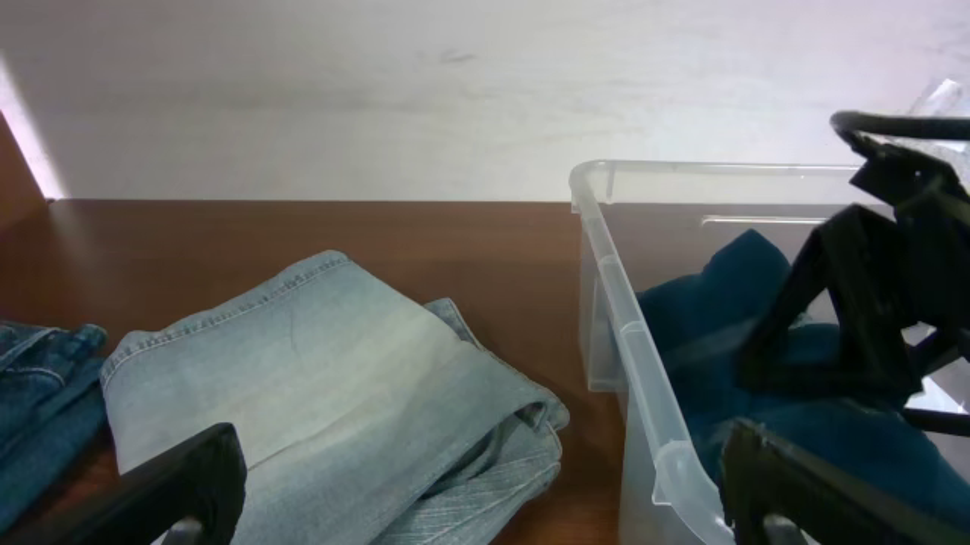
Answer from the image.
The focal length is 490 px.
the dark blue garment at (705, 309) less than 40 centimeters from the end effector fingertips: Yes
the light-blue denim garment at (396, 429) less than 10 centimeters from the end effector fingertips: No
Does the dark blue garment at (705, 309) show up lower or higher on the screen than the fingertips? Higher
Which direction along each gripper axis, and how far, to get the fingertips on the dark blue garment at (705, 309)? 13.1 centimeters right, 7.7 centimeters down, 18.5 centimeters forward
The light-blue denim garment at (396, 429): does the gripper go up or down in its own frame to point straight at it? Down
